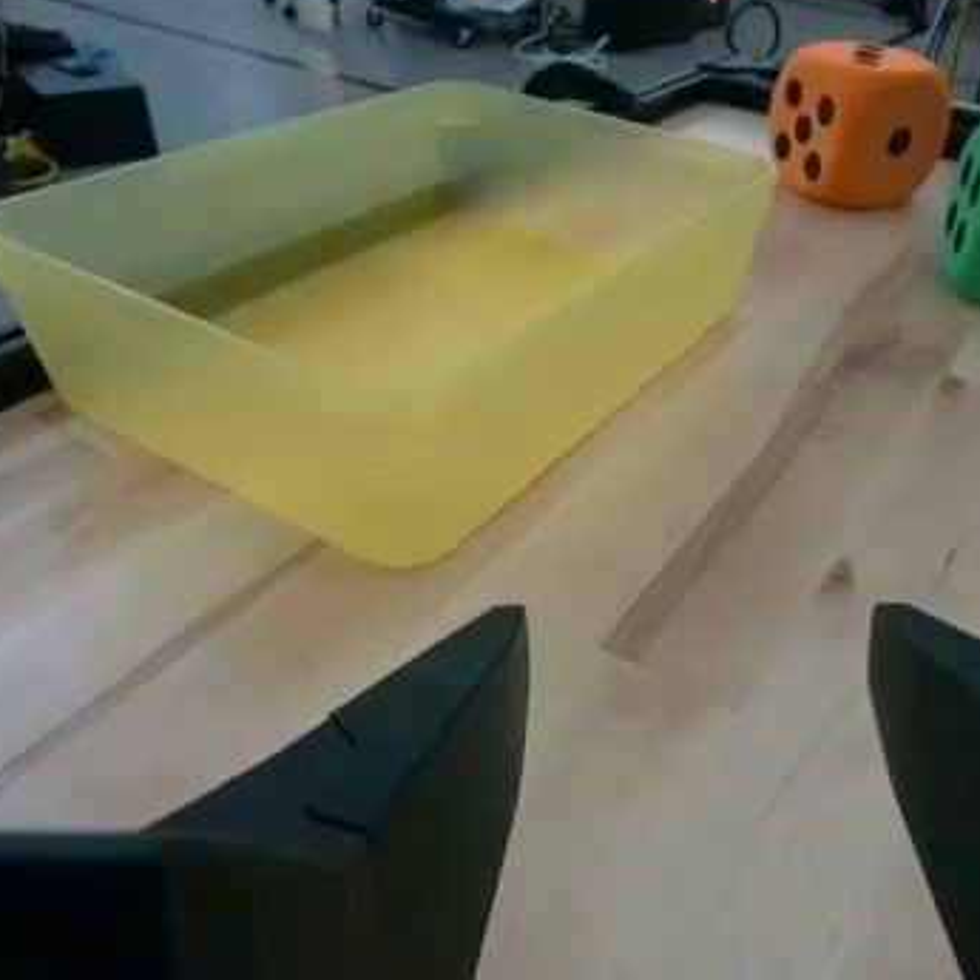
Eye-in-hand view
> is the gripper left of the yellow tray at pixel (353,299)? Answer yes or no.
No
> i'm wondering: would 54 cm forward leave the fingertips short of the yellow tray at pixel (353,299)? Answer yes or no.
No
